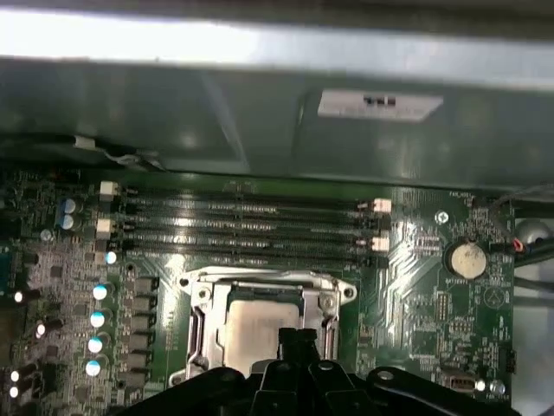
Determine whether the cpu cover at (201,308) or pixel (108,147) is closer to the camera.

pixel (108,147)

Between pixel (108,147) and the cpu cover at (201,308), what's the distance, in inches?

approx. 3.9 in

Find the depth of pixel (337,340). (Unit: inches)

approx. 7.5 in

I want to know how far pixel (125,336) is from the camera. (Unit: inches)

approx. 7.6 in

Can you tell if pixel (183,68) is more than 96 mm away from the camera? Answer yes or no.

no

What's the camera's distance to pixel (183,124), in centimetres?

approx. 12.1 cm

